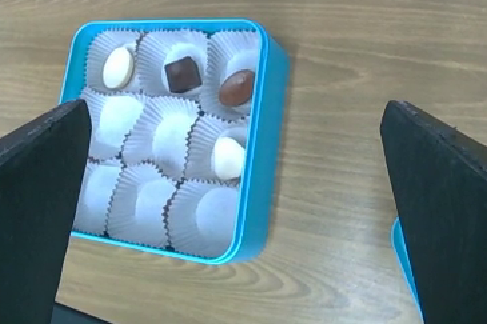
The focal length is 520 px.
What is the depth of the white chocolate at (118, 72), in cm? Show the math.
True size: about 3.9 cm
Edge pixels: (118, 47), (118, 88)
Size in the image = 88 - 47 = 41 px
Depth = focal length * true size / size in the image = 520 * 3.9 / 41 = 49.5 cm
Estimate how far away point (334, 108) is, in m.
0.415
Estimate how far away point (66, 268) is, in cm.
48.1
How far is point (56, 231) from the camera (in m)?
0.126
